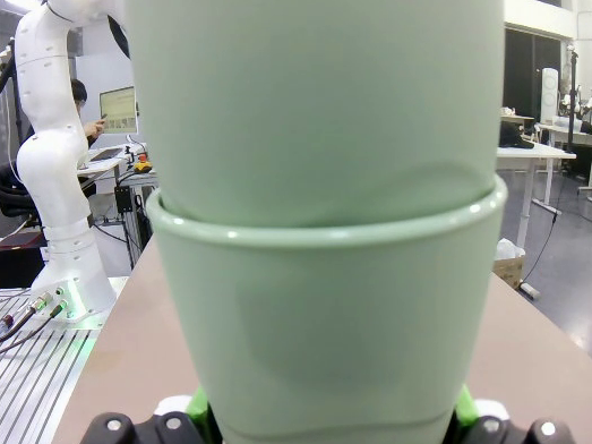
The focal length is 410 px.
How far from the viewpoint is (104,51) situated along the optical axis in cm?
413.2

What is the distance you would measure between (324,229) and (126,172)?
2.514 m

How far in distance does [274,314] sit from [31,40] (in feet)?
2.653

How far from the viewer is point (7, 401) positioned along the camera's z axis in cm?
52.7

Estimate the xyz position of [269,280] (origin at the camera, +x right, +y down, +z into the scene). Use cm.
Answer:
(-0.4, 0.9, 6.5)

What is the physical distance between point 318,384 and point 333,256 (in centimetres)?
2.8

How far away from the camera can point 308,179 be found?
0.199 ft

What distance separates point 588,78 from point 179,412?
6993 millimetres

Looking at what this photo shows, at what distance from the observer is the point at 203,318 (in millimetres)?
76

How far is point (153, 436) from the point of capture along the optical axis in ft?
0.286

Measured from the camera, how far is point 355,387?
73mm

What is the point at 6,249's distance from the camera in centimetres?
188.8

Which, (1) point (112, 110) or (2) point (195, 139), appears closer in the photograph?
(2) point (195, 139)

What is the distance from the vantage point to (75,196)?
72.3 cm

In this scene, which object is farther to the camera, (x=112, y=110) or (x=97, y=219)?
(x=112, y=110)

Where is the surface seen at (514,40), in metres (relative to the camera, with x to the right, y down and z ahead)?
(3.439, -2.930, 5.380)

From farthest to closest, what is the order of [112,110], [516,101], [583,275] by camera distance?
[516,101] → [112,110] → [583,275]

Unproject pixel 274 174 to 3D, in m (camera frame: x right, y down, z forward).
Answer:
(-0.003, -0.007, 0.061)

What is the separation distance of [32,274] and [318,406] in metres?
2.407

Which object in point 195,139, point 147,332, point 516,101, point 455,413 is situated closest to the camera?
point 195,139

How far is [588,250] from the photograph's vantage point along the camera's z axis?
2677mm

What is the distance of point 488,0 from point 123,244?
8.471 feet

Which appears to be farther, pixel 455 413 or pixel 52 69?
pixel 52 69
